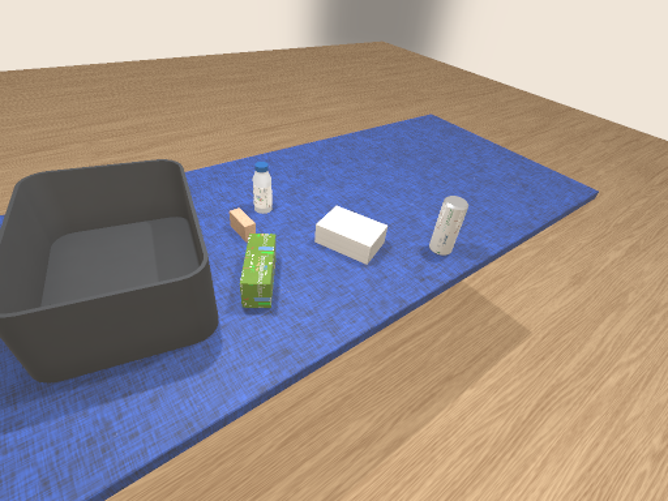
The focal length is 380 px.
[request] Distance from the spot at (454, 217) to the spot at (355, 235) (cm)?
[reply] 21.4
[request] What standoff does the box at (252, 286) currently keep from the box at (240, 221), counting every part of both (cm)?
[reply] 4.9
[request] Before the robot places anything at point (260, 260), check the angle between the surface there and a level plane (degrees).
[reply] 0
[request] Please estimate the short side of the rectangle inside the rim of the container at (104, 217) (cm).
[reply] 27.4
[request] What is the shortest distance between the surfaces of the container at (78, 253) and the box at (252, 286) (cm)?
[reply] 4.4
